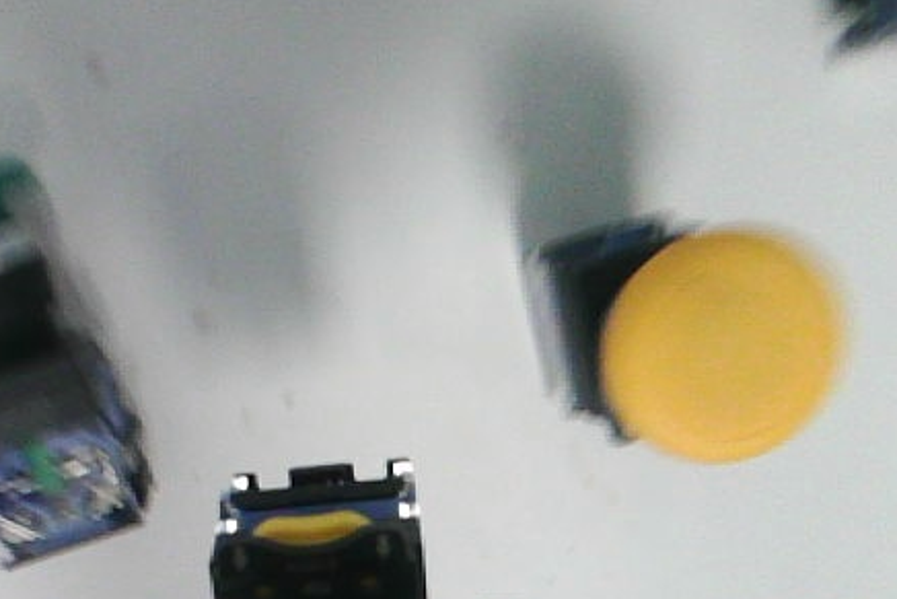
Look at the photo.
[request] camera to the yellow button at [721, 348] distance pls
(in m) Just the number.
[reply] 0.166
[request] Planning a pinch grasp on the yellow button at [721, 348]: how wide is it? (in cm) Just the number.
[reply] 3.8
